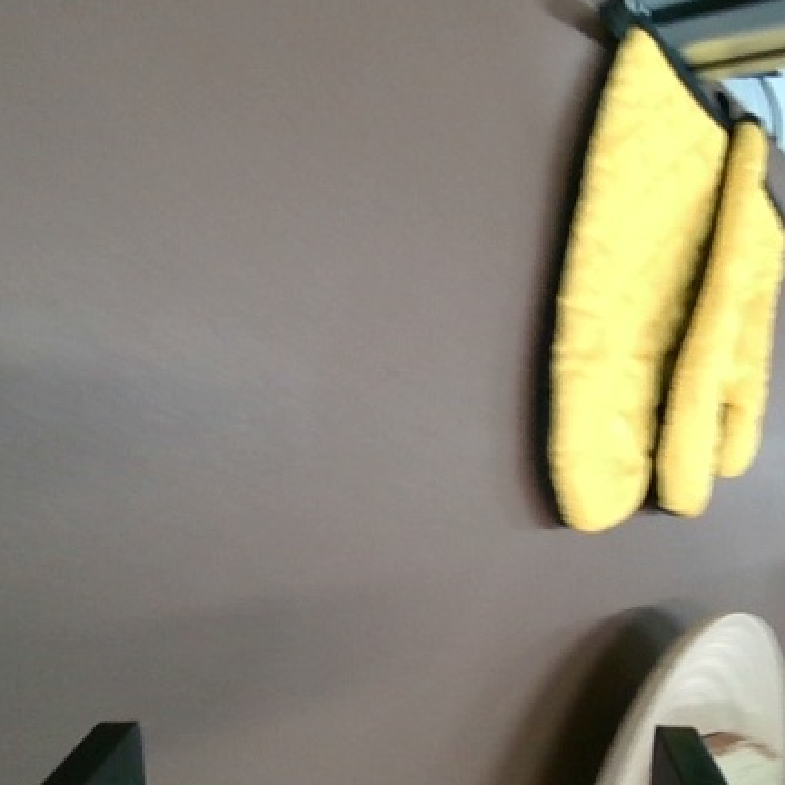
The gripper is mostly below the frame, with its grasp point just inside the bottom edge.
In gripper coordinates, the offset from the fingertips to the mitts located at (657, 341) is 11.4 cm to the right, 9.3 cm up and 28.3 cm forward.
